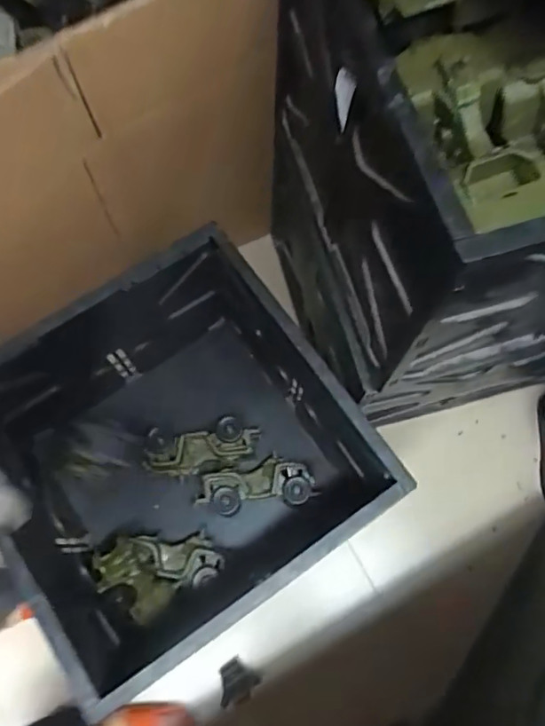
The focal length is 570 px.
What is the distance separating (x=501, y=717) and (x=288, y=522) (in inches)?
15.13

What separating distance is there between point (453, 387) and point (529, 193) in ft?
1.516

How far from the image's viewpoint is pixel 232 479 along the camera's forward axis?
0.896 meters

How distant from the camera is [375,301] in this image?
0.612m

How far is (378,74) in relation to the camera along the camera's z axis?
433mm

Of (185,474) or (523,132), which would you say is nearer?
(523,132)

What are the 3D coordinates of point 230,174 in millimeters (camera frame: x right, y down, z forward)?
(-62, -276, 829)

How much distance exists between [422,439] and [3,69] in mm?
832

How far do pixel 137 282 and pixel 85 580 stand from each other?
440 millimetres

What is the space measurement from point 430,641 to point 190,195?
2.585 ft

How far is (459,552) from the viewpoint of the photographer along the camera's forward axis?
95.2 centimetres

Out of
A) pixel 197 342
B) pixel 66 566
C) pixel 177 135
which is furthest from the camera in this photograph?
pixel 197 342

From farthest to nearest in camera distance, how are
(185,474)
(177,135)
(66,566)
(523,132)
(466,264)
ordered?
(185,474) > (66,566) > (177,135) > (523,132) > (466,264)

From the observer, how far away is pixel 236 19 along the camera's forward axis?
59.0 centimetres

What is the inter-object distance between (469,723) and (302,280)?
717 millimetres

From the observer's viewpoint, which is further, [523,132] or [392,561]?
[392,561]

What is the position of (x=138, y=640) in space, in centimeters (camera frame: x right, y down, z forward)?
(-18.9, 39.2, 80.0)

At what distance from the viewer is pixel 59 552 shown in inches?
32.07

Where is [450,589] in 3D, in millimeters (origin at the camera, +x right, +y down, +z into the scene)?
(292, 372, 929)

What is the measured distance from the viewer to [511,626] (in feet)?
2.795

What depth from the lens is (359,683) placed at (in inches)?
34.62

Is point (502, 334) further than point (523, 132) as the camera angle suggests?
Yes

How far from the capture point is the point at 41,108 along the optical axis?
56.8 cm
